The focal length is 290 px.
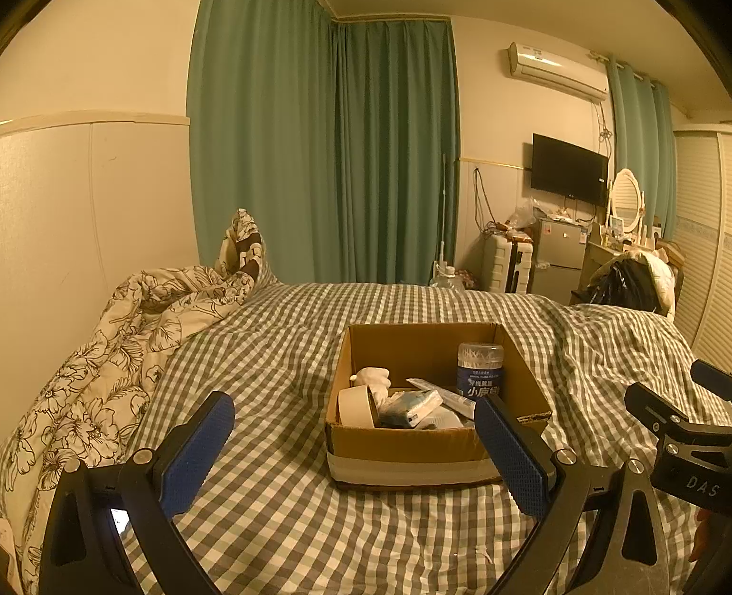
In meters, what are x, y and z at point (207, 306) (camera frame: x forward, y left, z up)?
(0.449, 0.272, -0.012)

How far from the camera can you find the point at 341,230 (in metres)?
2.311

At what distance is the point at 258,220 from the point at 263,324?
2.485ft

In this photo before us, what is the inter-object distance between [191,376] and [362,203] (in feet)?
6.903

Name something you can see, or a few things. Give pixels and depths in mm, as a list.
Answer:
- floral duvet [109,362]: 334 mm
- white figurine [372,376]: 377 mm
- small fridge [555,258]: 1676 mm
- open cardboard box [403,450]: 228 mm
- tube [444,395]: 339 mm
- soft packet [413,407]: 298 mm

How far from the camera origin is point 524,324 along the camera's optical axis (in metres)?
0.522

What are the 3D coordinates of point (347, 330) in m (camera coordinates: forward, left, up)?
(0.382, 0.024, -0.044)

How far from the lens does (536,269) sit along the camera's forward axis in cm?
172.8

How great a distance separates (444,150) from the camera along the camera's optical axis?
201.9 centimetres

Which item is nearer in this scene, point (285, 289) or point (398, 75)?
point (285, 289)

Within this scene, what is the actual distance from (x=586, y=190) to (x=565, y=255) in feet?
2.243

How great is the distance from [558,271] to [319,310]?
179.9cm

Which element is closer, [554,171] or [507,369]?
[507,369]

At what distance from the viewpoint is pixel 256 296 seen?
674 millimetres

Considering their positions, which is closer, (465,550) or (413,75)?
(465,550)

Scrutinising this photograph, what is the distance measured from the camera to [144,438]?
0.280m

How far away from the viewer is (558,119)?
5.295 feet

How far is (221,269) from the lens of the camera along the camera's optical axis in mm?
599
